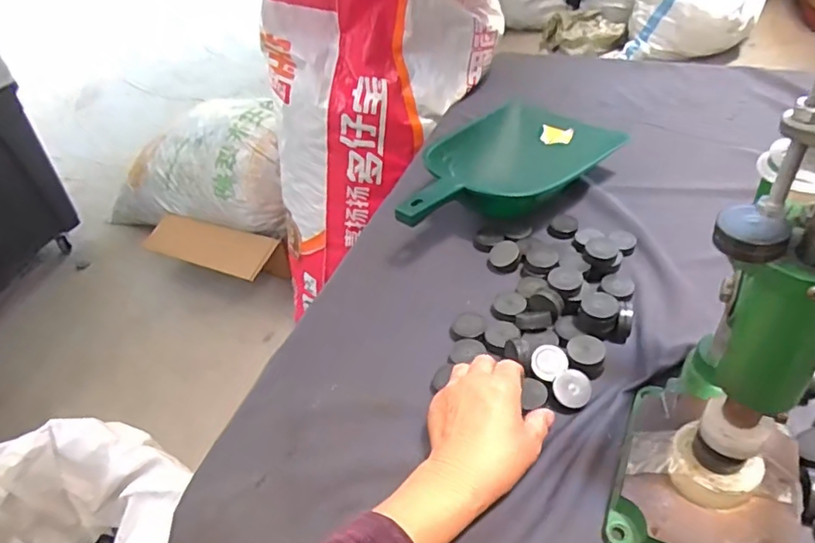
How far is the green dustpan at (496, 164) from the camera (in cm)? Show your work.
Edge pixels: (395, 217), (627, 136)
True size ≈ 30.4 cm
Size in pixels = √((627 − 395)² + (217 − 136)²) = 246 px
Focal length ≈ 560 px
Distance = focal length × true size / size in pixels = 560 × 30.4 / 246 = 69.2 cm
